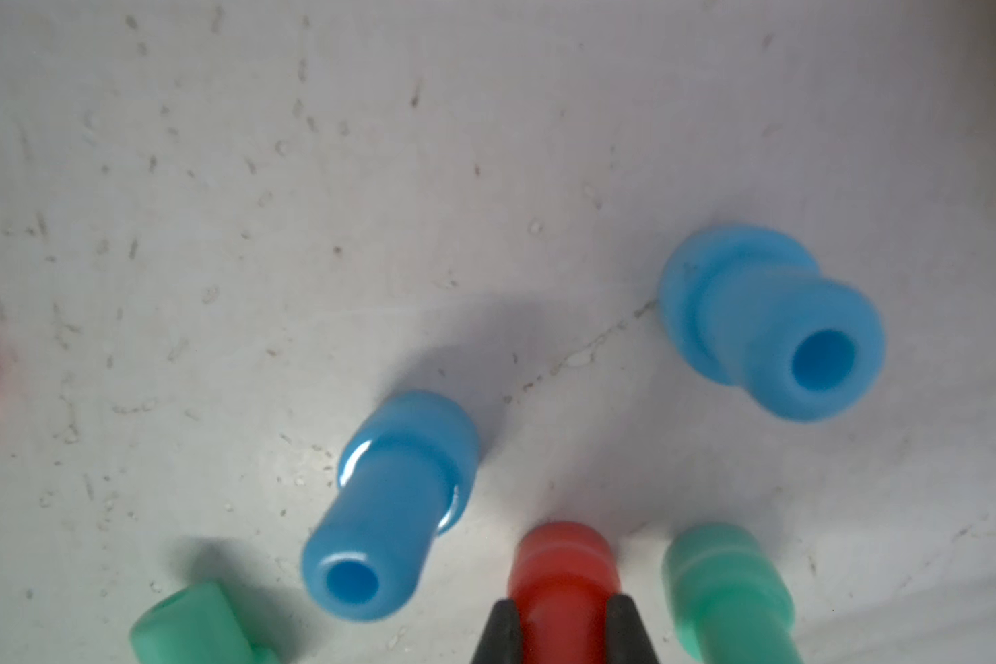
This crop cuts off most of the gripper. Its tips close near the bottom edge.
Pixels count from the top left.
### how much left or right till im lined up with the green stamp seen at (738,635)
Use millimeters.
That's 34 millimeters to the right.

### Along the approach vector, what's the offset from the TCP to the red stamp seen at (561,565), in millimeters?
Approx. 7 millimeters.

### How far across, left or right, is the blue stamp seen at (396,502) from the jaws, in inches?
Looks like 1.1 inches to the left.

